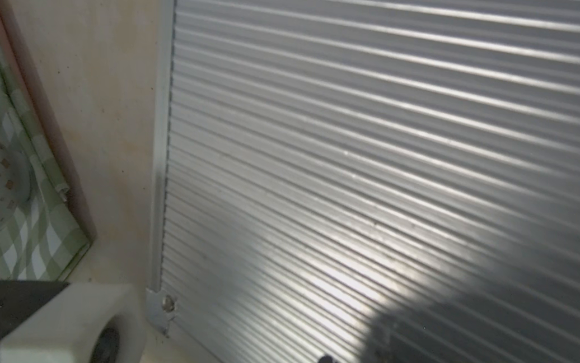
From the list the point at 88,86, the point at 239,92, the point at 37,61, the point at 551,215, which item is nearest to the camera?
the point at 551,215

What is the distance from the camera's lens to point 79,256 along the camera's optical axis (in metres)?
0.26

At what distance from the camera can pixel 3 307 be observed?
11.0cm

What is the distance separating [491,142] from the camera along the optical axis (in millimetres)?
64

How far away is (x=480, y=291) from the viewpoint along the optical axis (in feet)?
0.23

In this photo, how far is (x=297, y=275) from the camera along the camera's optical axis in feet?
0.35

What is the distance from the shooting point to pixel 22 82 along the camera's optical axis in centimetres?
27.3

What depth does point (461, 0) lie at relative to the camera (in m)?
0.06

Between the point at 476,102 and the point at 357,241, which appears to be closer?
the point at 476,102

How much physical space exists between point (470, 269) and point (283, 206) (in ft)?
0.17

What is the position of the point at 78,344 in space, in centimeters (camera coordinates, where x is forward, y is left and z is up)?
(10.5, 4.8, -3.5)

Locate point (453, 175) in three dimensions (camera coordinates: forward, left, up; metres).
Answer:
(0.070, -0.033, 0.001)

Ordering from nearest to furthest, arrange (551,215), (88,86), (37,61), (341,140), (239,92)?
(551,215)
(341,140)
(239,92)
(88,86)
(37,61)

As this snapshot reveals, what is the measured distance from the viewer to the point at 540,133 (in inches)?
2.27

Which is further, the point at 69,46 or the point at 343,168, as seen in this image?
the point at 69,46

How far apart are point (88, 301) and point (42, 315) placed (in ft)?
0.04

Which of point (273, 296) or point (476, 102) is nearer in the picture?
point (476, 102)

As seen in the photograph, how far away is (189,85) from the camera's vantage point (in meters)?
0.13

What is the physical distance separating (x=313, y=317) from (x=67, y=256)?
0.20 m

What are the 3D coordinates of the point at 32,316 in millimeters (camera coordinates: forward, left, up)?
(109, 60, -29)

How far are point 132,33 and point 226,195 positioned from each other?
88mm

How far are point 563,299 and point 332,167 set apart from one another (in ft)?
0.18
